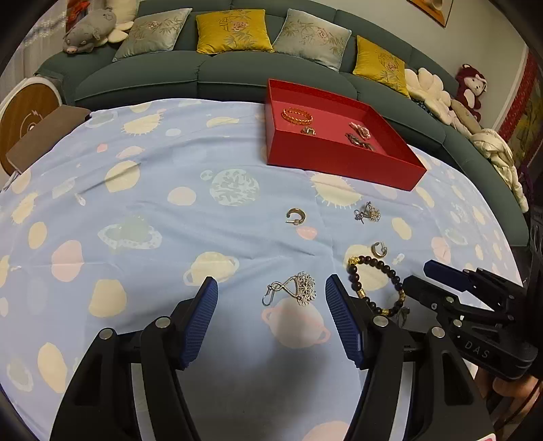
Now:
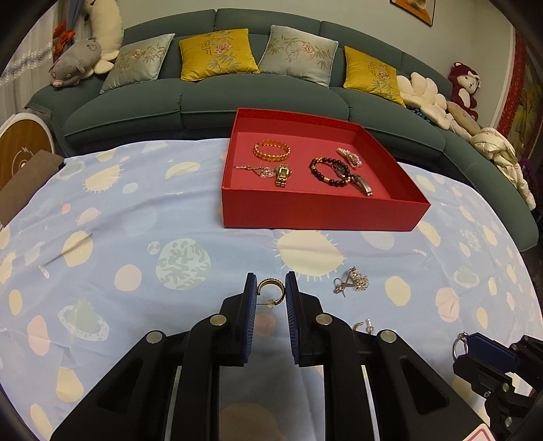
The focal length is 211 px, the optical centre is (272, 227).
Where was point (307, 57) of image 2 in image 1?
[321, 42]
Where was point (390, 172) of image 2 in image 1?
[393, 144]
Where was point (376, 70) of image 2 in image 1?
[385, 61]
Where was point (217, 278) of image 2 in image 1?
[266, 198]
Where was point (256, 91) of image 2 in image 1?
[272, 69]
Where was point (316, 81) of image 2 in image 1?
[327, 65]
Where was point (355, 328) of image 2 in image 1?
[373, 246]
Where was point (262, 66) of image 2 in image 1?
[276, 46]
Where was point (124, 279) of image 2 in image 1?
[178, 197]
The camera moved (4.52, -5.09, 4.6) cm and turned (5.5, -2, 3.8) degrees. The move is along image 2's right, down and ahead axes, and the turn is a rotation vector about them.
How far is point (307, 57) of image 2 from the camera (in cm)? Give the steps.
Match in image 1: (321, 42)
Lens distortion: too large to triangulate
Depth by eye: about 85.4 cm
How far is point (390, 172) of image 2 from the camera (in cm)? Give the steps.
Match in image 1: (393, 144)
Lens distortion: too large to triangulate
Depth by eye: about 27.7 cm
